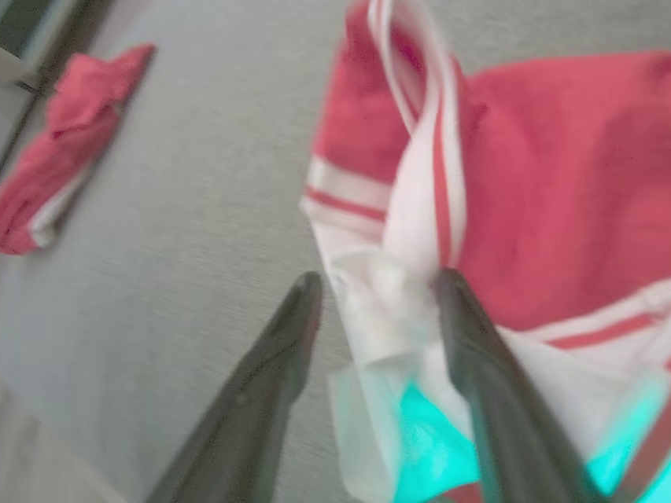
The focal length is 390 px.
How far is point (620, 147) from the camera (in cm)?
10.8
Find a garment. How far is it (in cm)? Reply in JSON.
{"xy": [517, 154], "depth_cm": 12.8}
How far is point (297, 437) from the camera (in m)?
0.177
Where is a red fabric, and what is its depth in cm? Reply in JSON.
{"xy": [94, 87], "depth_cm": 34.7}
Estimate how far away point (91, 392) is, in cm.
27.8
